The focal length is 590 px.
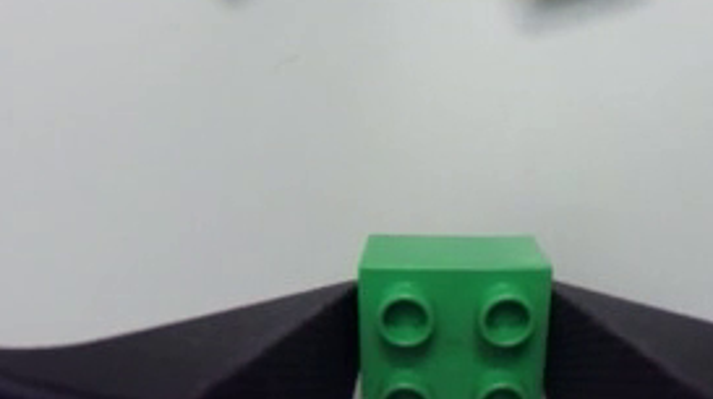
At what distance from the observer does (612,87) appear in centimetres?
11.9

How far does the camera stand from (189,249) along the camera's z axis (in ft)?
0.485

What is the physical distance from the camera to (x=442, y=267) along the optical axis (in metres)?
0.093

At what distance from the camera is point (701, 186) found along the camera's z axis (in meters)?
0.111

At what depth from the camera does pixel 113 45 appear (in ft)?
0.537

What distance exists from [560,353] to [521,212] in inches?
1.70

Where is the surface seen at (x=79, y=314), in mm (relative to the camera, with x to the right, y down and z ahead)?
(-81, 35, 158)

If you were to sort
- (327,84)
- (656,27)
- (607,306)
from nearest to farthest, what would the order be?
1. (607,306)
2. (656,27)
3. (327,84)

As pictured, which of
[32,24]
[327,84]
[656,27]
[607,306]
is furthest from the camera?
[32,24]

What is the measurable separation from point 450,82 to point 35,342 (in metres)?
0.147

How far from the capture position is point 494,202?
12.5cm

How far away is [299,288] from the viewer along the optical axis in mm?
137

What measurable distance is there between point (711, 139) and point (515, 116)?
0.044 meters

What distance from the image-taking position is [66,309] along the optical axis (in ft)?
0.525

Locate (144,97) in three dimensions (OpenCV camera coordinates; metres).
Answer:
(-0.060, -0.027, 0.157)

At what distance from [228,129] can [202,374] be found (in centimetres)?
10.3

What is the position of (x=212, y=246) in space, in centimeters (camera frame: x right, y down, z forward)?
(-3.6, 1.2, 14.6)

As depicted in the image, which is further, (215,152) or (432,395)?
(215,152)

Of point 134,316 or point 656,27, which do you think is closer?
point 656,27

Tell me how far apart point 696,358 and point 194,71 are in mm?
137

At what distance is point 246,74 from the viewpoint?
147 mm

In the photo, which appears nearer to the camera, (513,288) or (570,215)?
(513,288)

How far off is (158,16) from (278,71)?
4.6 centimetres
